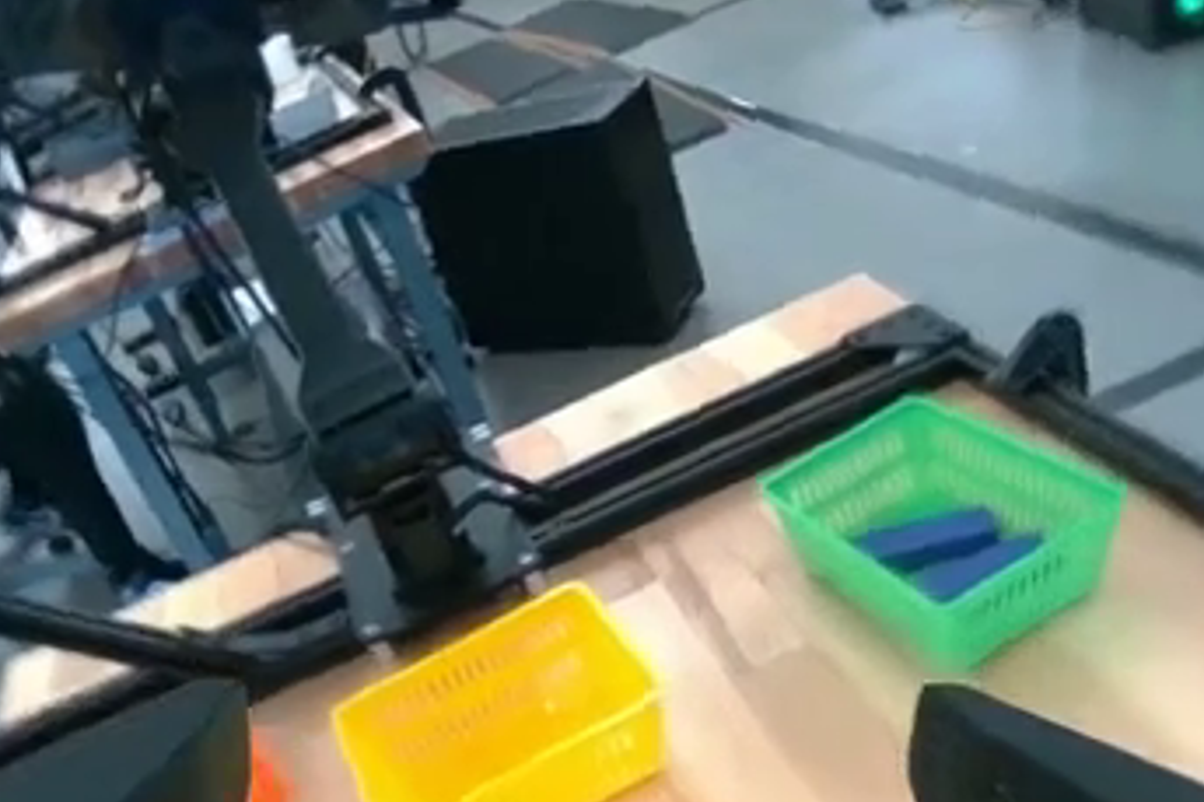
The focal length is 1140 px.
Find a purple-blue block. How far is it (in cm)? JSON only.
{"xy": [932, 548], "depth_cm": 59.2}
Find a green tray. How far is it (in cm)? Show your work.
Position in the image: (1030, 590)
Opposite edges: (837, 592), (1056, 454)
Size in the image = √((1056 − 837)² + (592 − 454)²) = 259 px
Real size ≈ 12.7 cm
Depth = focal length × real size ÷ size in the image = 1140 × 12.7 ÷ 259 = 55.9 cm
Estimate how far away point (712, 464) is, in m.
0.74
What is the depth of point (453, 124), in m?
2.84
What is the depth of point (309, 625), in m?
0.76
